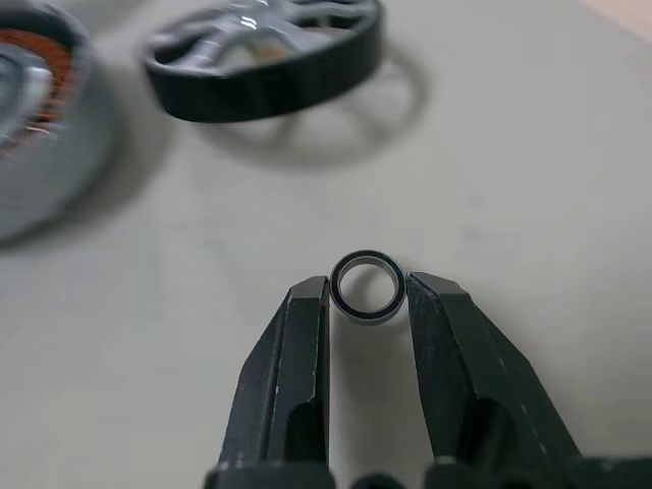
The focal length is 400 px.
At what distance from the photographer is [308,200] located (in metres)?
0.136

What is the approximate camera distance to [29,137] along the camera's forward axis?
123mm

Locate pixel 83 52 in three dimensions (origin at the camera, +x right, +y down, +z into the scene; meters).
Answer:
(-0.082, -0.066, 0.137)

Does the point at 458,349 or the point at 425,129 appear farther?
the point at 425,129

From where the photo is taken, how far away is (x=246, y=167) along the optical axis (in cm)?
14.5

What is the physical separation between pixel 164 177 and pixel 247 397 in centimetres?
10.3

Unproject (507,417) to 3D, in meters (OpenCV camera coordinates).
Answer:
(0.028, 0.026, 0.060)

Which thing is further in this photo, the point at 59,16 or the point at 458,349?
the point at 59,16

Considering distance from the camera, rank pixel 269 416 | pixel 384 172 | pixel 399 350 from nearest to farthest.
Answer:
1. pixel 269 416
2. pixel 399 350
3. pixel 384 172

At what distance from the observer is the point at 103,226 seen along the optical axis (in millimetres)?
134

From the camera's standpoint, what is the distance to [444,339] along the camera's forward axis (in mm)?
75

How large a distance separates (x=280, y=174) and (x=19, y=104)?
0.089 metres

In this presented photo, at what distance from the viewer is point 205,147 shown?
0.151m

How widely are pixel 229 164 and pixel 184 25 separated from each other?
0.051 m

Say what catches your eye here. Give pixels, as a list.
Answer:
- tiny metal ring [366, 285]

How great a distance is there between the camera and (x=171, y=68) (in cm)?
11.7

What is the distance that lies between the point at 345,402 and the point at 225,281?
0.050 m

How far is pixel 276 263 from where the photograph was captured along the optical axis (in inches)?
4.80
